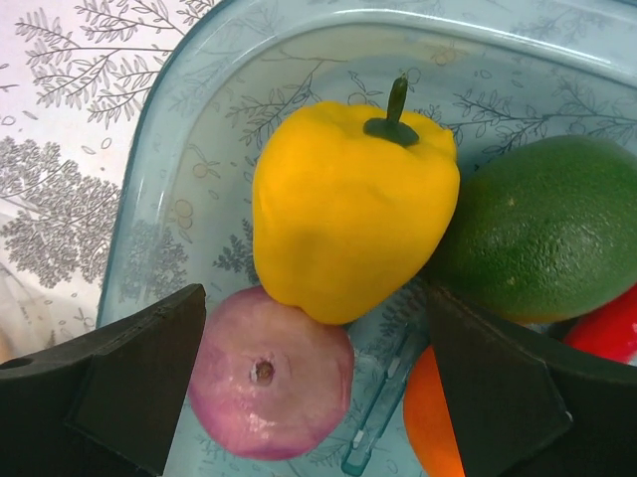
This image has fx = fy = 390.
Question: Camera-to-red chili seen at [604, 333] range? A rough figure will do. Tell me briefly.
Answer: That's 16 centimetres.

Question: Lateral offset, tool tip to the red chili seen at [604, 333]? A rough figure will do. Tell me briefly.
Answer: It's 12 centimetres right.

